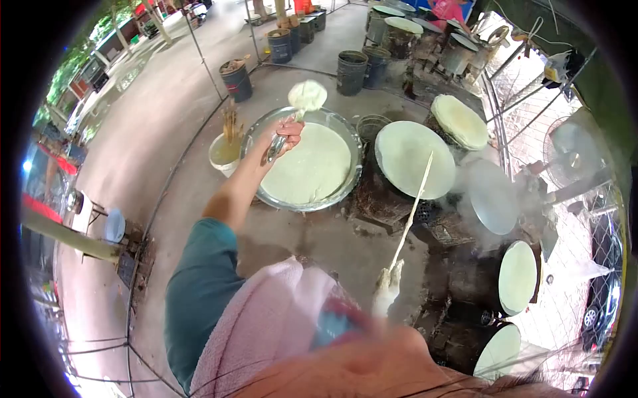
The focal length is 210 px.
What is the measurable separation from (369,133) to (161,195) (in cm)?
199.7

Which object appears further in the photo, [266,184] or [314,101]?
[266,184]

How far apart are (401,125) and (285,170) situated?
0.57m

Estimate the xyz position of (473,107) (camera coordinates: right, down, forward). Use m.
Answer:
(1.589, -1.200, 1.709)

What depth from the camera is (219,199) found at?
35.4 cm

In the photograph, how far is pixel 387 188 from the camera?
2.720 ft

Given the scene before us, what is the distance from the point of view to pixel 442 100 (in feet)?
2.97

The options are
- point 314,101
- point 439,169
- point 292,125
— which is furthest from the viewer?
point 439,169

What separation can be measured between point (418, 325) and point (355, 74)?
2.24 metres

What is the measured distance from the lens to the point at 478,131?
2.944 feet

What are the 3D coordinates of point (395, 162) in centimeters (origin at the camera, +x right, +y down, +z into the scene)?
(24.7, -20.1, 78.6)

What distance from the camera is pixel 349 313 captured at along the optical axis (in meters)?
0.31

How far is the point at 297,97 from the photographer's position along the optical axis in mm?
500

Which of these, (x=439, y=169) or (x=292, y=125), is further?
(x=439, y=169)

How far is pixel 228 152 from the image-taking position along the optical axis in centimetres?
102.7

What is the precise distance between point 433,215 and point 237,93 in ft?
6.95

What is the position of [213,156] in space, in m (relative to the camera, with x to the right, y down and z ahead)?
(-0.675, -0.312, 0.965)

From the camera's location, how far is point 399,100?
191.2 cm

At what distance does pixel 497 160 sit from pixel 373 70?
174.9 centimetres

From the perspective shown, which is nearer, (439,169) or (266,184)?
(439,169)

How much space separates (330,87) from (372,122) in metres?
0.86

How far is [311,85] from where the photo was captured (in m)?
0.49

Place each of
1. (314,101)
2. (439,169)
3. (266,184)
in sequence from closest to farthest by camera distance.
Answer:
1. (314,101)
2. (439,169)
3. (266,184)
